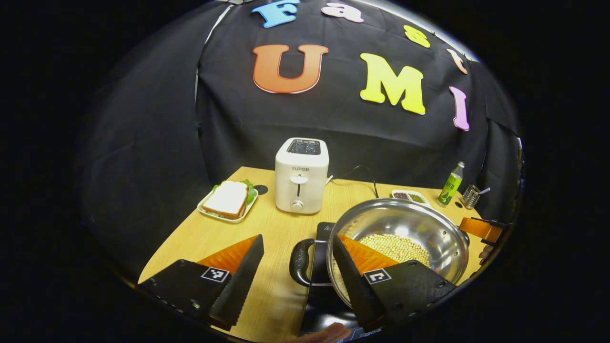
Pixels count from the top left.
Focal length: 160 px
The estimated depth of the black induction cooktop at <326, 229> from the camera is 26.5 cm.
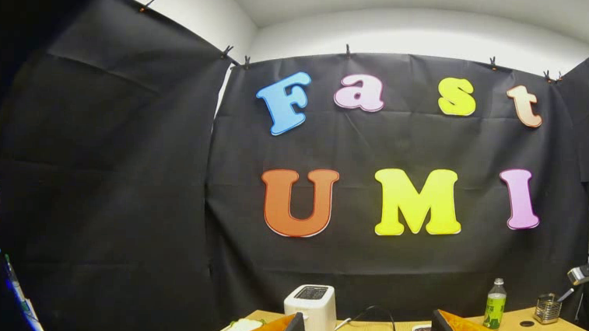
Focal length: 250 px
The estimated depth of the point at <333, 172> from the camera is 96.1 cm.
